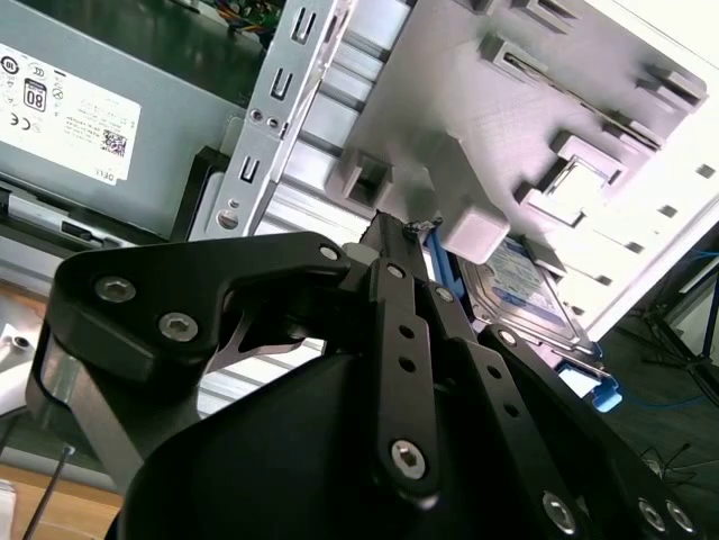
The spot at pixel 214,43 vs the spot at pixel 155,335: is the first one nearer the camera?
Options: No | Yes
No

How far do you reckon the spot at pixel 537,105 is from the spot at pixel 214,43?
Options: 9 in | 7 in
9 in

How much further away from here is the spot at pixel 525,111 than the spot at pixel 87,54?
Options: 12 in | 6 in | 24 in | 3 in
6 in

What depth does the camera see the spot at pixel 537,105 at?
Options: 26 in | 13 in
13 in

